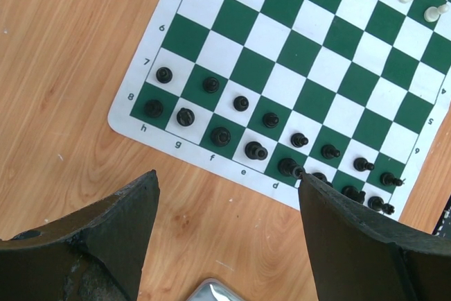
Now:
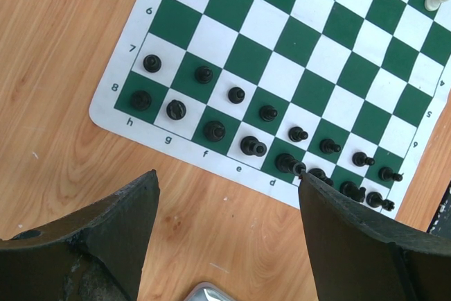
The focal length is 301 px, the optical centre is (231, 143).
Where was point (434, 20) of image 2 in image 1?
[433, 31]
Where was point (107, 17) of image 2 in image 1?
[125, 34]
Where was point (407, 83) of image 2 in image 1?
[407, 91]
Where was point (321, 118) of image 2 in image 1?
[322, 125]
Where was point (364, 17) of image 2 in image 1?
[364, 29]
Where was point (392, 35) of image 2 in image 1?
[392, 46]
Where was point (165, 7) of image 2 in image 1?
[177, 24]
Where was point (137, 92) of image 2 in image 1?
[150, 101]
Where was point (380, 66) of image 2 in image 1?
[380, 76]
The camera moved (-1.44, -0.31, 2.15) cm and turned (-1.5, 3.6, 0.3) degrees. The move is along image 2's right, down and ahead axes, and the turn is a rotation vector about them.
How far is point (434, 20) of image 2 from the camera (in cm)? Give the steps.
Same point in image 1: (433, 31)
Lens distortion: small
Without the rotation = (433, 31) rotated by (1.5, -3.6, -0.3) degrees = (408, 26)
Disparity in x = 408 - 434 = -26 px
Pixels from centre = 408 - 231 = 177 px
Depth = (focal length * move right - pixels from centre * move ahead) / disparity = (301 * (-1.44) - 177 * 2.15) / (-26) = (-433.44 - 380.55) / (-26) = -813.99 / (-26) = 31.3 cm
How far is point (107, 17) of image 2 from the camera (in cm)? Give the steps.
Same point in image 1: (125, 34)
Lens distortion: small
Without the rotation = (125, 34) rotated by (1.5, -3.6, -0.3) degrees = (101, 23)
Disparity in x = 101 - 107 = -6 px, too small to triangulate
Depth: about 25.9 cm
